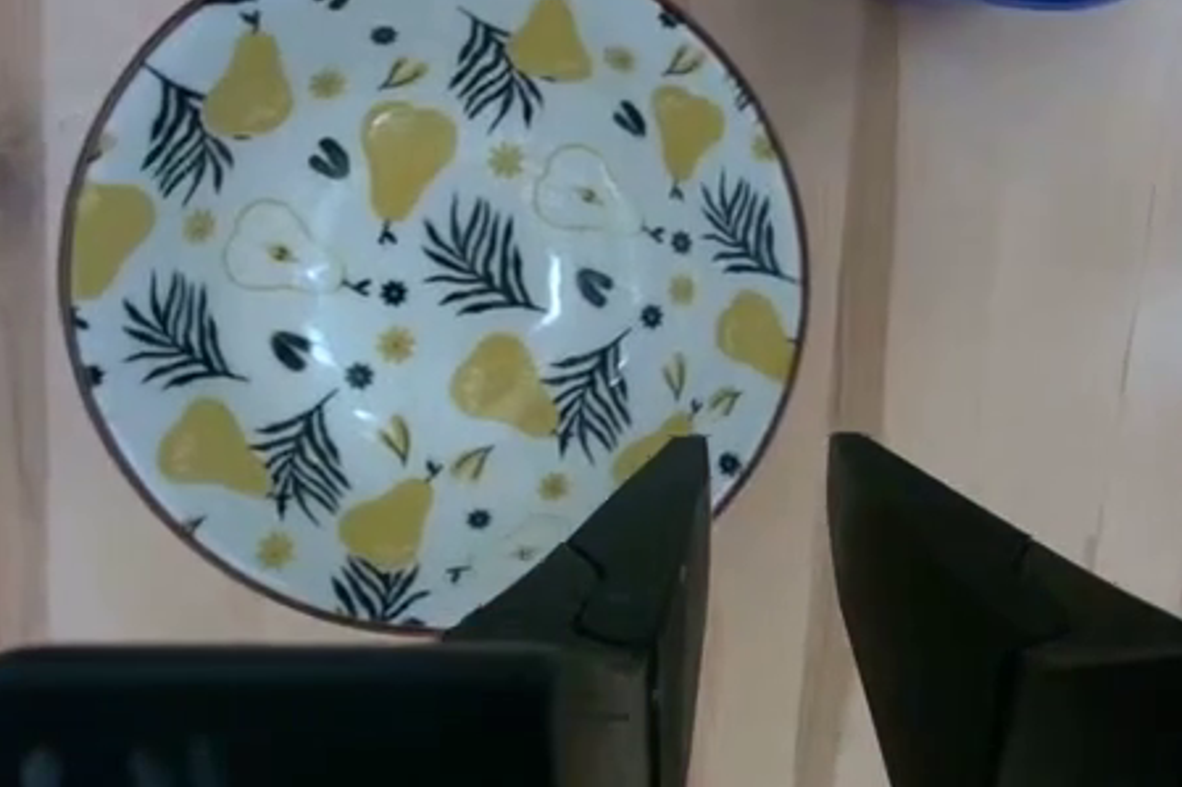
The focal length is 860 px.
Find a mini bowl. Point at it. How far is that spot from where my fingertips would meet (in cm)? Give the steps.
Where the fingertips would meet: at (776, 478), depth ≈ 11.0 cm
Mini bowl: at (419, 267), depth ≈ 19.0 cm
Ahead = object depth − fingertip depth = 19.0 − 11.0 = 8.0 cm
Right of the fingertips ≈ -7.2 cm
Down from the fingertips ≈ -3.3 cm
Straight-line distance = √(ahead² + right² + down²) = √(8.0² + (-7.2)² + (-3.3)²) = 11.3 cm
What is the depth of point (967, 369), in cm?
23.1
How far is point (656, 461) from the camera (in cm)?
9.6
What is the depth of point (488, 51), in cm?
17.0
